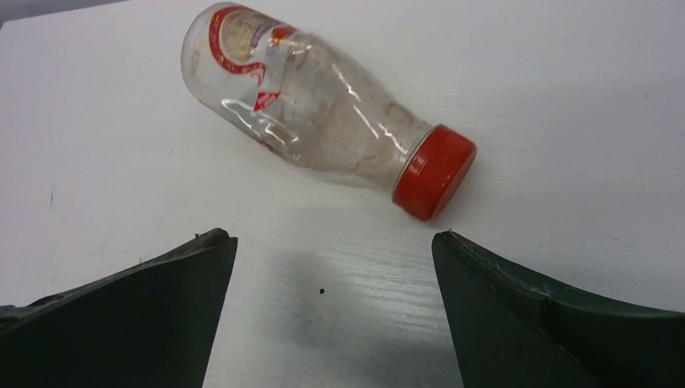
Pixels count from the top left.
Operator: Is 10 cm more than the distance from the fingertips to the red cap?
Robot: yes
Operator: What's the horizontal offset of the bottle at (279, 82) from the tool tip in this view in cm? Answer in a sentence.
Robot: With respect to the gripper tips, the lateral displacement of the bottle is 2.4 cm to the left.
Operator: In this picture, how far from the camera is the bottle in cm? Tell me briefly.
Robot: From the lens, the bottle is about 15.7 cm away.
